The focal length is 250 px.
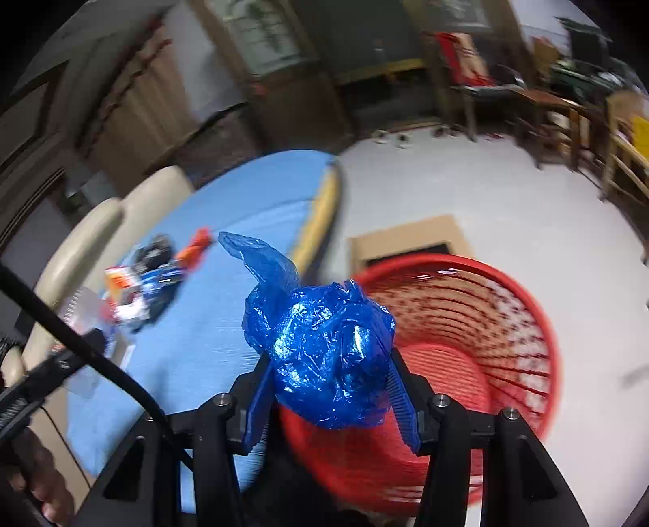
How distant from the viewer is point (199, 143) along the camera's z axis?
70.94 inches

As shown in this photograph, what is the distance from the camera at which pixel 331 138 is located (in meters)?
2.032

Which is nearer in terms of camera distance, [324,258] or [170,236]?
[324,258]

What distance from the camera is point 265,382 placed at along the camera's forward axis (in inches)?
3.47

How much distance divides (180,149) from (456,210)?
239.6 centimetres

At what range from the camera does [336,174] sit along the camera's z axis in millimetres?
353

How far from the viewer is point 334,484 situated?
14.4 cm

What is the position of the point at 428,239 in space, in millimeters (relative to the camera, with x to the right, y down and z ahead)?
(183, -84, 423)

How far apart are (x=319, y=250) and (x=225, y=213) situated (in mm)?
293

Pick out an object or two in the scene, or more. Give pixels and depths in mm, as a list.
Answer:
- red basket (507, 324): 199 mm
- crumpled blue bag (325, 353): 96 mm
- blue table (211, 308): 250 mm

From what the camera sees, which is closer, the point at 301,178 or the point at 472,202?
the point at 301,178

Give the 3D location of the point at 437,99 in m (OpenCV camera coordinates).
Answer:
(1.044, -1.776, 1.723)

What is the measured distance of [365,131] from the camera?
229.5 centimetres

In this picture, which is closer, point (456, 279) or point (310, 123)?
point (456, 279)

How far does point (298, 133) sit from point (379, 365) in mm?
2135

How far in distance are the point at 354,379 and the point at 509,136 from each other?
237.2cm

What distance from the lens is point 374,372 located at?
0.098 metres

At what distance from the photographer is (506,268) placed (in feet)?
2.647
